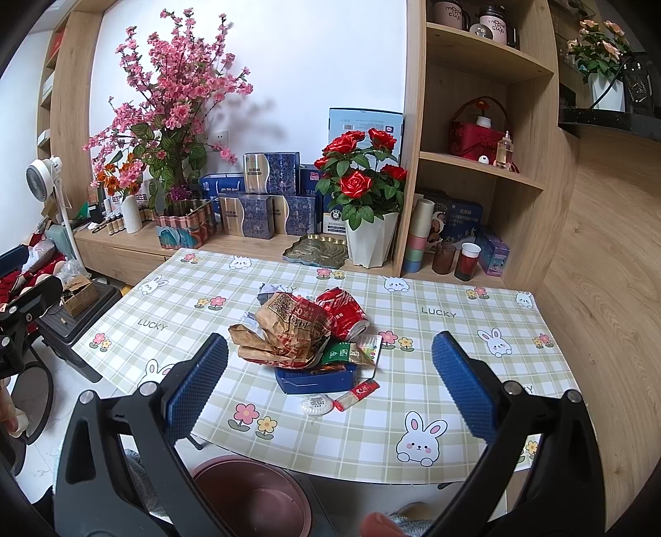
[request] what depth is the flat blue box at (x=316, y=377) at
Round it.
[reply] 38 centimeters
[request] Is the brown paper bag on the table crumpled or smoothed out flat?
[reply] The brown paper bag is crumpled.
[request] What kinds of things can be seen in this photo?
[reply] There is a table with a bunny-print checked cloth, a pile of crumpled packaging, flowers in pots, blue boxes, wooden shelves, a white fan-like object and a tub on the floor.
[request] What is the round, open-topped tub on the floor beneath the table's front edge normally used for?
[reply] Holding water or waste
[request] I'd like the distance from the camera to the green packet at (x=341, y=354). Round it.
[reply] 41 centimeters
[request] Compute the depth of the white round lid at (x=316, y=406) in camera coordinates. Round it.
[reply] 36 centimeters
